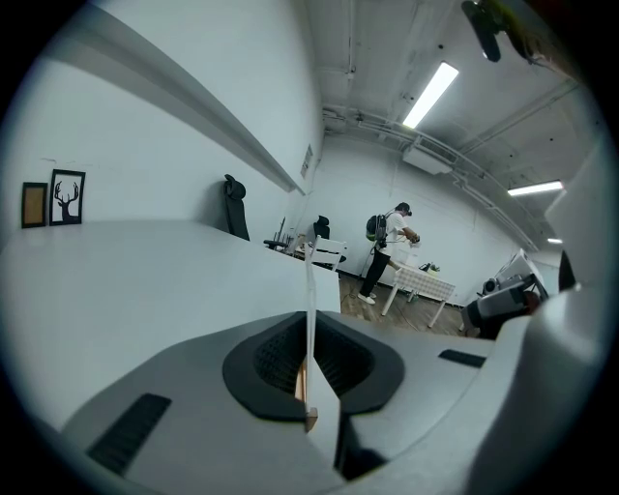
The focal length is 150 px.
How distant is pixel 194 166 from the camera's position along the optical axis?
0.691m

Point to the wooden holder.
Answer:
(302, 386)

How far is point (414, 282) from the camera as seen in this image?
1582mm

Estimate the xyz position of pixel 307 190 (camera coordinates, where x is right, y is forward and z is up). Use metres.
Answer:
(-0.016, 2.699, 1.032)

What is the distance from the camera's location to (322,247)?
1245 millimetres

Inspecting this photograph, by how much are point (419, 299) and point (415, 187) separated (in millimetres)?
2351

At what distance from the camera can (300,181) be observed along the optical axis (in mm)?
2200

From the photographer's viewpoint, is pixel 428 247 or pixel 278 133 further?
pixel 428 247

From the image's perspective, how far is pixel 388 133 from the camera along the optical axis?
197.6 cm

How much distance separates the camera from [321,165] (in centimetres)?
271.0

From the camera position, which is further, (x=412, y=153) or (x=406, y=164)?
(x=406, y=164)

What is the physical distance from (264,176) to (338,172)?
1.758 meters

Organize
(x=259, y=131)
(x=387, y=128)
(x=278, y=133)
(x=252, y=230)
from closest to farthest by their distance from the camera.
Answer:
1. (x=259, y=131)
2. (x=278, y=133)
3. (x=252, y=230)
4. (x=387, y=128)

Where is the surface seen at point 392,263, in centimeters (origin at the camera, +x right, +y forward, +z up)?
(122.3, 194.4, -27.2)

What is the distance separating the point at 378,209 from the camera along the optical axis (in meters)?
2.641

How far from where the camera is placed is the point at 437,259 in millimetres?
2552

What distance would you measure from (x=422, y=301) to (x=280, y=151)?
3645 mm

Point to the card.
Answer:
(309, 320)

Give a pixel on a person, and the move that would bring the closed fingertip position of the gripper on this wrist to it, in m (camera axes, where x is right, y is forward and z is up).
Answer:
(387, 254), offset (1.121, 1.818, -0.089)

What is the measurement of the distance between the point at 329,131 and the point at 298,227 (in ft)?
6.726
